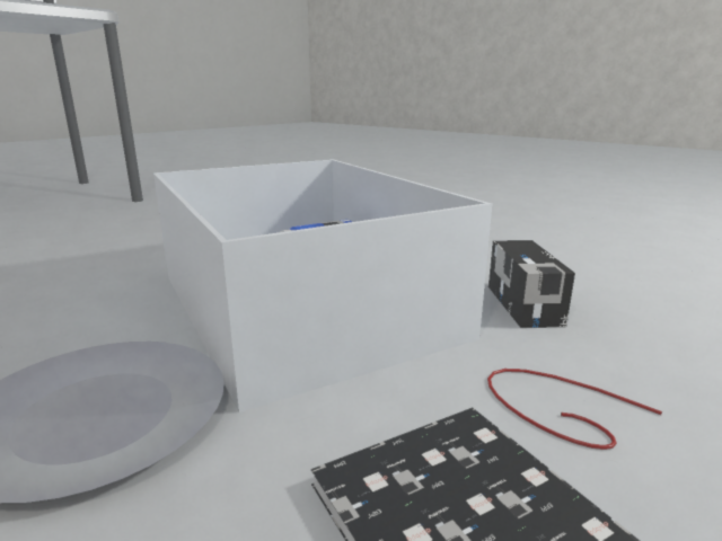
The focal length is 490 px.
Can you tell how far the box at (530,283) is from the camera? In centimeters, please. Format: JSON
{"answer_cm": 61.4}
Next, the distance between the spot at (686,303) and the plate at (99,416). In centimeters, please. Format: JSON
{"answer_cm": 75.8}
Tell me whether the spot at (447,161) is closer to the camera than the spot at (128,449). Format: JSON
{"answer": false}
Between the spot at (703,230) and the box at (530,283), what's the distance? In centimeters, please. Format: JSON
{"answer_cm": 70.5}
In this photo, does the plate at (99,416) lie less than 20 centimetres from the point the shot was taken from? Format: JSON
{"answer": false}
